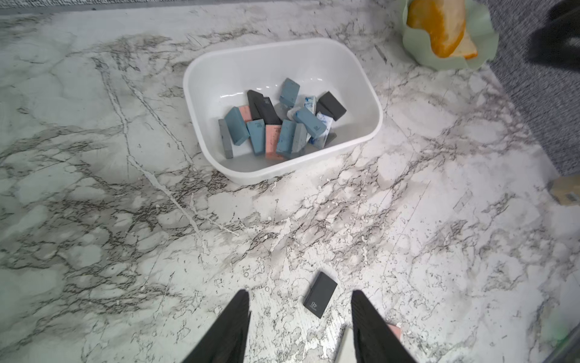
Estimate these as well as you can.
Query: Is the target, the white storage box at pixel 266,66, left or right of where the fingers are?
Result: left
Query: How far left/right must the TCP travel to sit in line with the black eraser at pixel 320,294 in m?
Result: 0.030 metres to the right
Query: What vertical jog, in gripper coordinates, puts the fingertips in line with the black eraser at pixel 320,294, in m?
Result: 0.138 metres down
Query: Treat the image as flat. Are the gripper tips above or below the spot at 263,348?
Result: above
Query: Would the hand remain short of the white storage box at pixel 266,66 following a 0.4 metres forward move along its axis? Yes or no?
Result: no
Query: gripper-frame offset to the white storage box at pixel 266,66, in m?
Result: 0.042 metres to the left, 0.099 metres up, 0.272 metres forward
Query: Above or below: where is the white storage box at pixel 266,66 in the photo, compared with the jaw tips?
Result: above
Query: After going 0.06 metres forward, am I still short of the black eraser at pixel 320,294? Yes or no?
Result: yes
